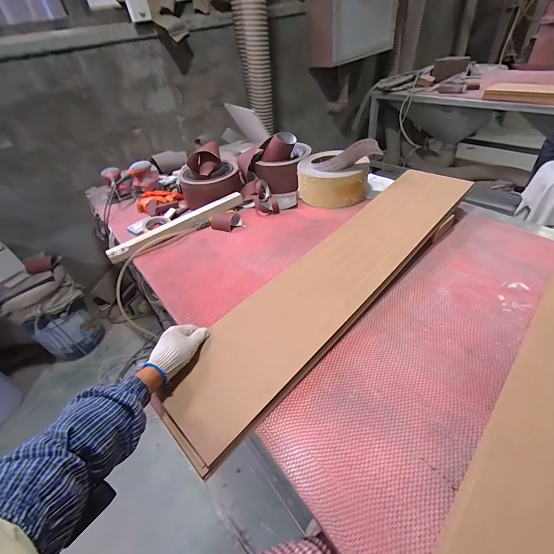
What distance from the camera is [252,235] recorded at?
3.185 feet

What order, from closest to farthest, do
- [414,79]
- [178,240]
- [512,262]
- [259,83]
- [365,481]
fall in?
[365,481] < [512,262] < [178,240] < [259,83] < [414,79]

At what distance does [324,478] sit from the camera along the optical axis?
0.448 meters

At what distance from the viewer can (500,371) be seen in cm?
53.2

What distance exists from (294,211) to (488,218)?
0.606m

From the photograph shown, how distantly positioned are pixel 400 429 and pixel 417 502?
98 mm

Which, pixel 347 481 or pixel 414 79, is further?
pixel 414 79

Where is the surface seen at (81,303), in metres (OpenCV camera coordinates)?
(-0.953, 0.132, 1.437)

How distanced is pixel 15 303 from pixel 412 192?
1622mm

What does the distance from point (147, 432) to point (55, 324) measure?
738 millimetres

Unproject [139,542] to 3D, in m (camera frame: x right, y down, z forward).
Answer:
(-0.466, 0.898, 0.999)

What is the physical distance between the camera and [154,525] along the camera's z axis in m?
1.028

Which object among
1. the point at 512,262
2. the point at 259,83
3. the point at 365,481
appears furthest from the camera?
the point at 259,83

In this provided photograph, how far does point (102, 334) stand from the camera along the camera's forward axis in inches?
67.45

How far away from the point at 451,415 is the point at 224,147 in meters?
1.819

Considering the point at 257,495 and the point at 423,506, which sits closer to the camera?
the point at 423,506

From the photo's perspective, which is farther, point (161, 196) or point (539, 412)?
point (161, 196)

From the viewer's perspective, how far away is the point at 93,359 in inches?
65.30

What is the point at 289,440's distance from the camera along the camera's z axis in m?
0.490

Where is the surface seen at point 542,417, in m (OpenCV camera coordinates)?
(0.392, 0.207, 0.435)

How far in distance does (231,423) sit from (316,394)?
15.8 cm

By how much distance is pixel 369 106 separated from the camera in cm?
245.8

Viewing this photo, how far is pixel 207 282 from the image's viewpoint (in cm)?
80.8
